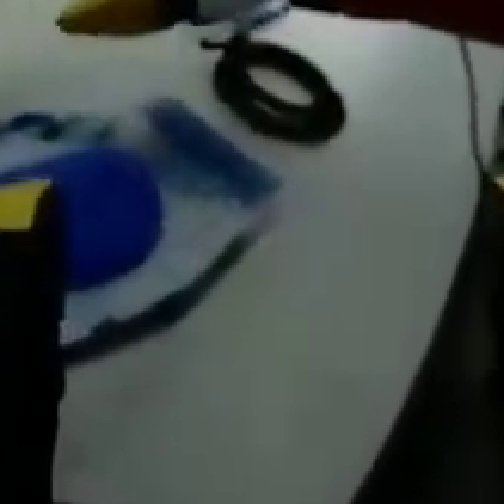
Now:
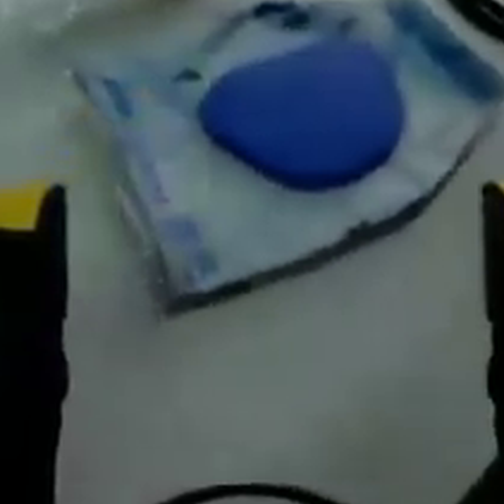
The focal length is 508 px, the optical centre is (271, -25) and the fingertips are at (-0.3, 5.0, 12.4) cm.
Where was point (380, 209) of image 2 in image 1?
[133, 306]
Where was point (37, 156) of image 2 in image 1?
out of view
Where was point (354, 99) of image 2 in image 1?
[109, 203]
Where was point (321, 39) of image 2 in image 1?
[77, 148]
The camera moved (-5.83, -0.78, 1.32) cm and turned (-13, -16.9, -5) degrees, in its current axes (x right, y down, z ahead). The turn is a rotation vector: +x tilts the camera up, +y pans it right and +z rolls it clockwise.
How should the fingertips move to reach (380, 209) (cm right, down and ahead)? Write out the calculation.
Same point in image 1: (133, 306)
Lens distortion: too large to triangulate
Depth by eye ≈ 19.6 cm
Right of the camera ≈ 4.6 cm
Down from the camera ≈ 9.9 cm
From the fingertips = (right, down, depth) - fingertips = (4.6, 9.9, 19.6) - (-0.3, 5.0, 12.4) = (4.9, 4.9, 7.2) cm
Between the fingers? no
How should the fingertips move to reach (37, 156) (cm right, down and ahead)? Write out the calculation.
Same point in image 1: out of view, so can't triangulate
Depth by eye ≈ 17.9 cm
Right of the camera ≈ -9.4 cm
Down from the camera ≈ 7.3 cm
From the fingertips = (right, down, depth) - fingertips = (-9.4, 7.3, 17.9) - (-0.3, 5.0, 12.4) = (-9.1, 2.3, 5.5) cm
Between the fingers? no
